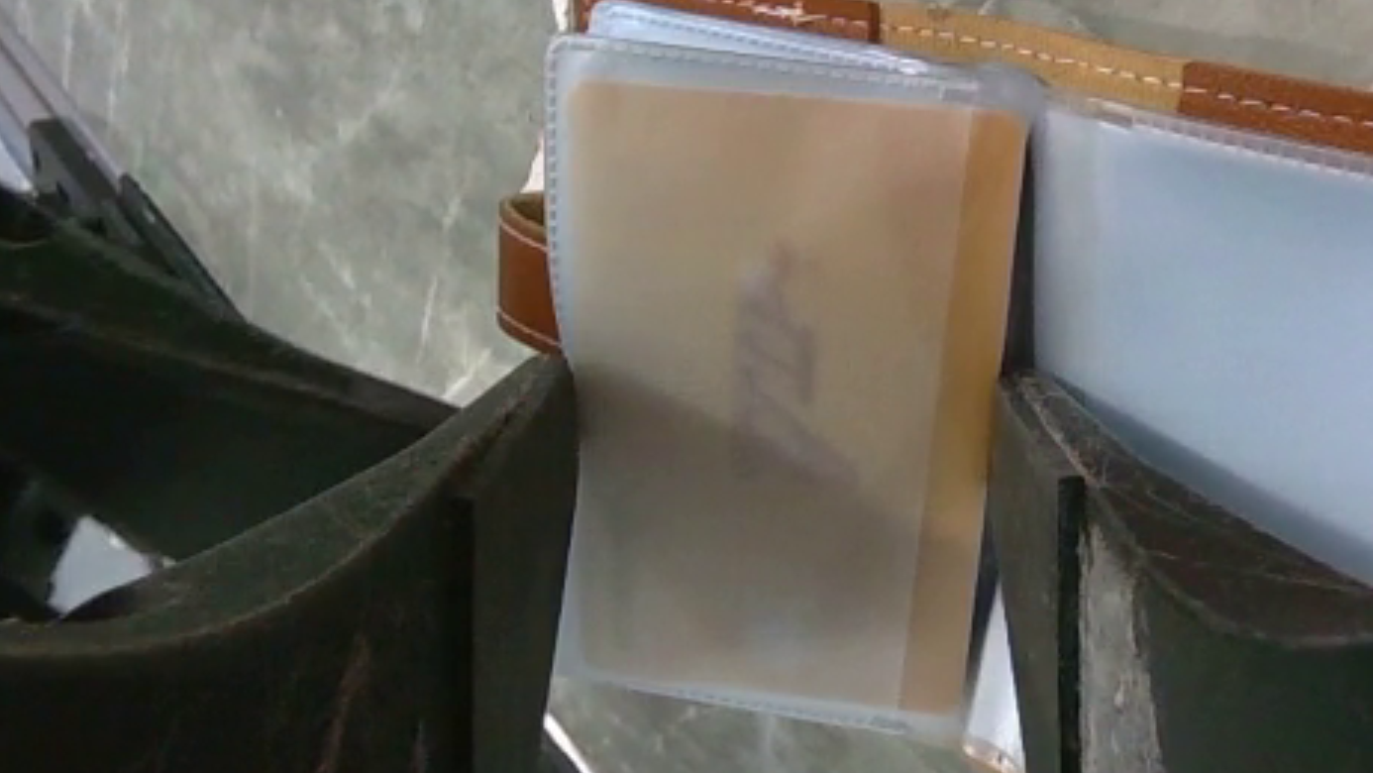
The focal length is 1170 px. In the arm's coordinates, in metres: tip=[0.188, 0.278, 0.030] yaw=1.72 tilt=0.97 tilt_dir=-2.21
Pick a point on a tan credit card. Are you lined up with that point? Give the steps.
Tan credit card: at (771, 405)
Where the gripper would land if lowered straight down: (815, 376)
Gap right in the picture ~ -0.001 m
Gap up in the picture ~ -0.002 m
Picture right, in the arm's axes = (cos(yaw), sin(yaw)) = (cos(1.72), sin(1.72)) = (-0.149, 0.989)
Picture up, in the arm's axes = (-sin(yaw), cos(yaw)) = (-0.989, -0.149)
Move = gap right * picture right + gap up * picture up = -0.001 * (-0.149, 0.989) + (-0.002) * (-0.989, -0.149) = (0.002, -0.001) m
Goal = tip + move = (0.188, 0.278) + (0.002, -0.001) = (0.190, 0.277) m
Length of the move = sqrt(0.002**2 + (-0.001)**2) = 0.002 m
Lined up (within 0.02 m)? 0.002 < 0.02, so yes
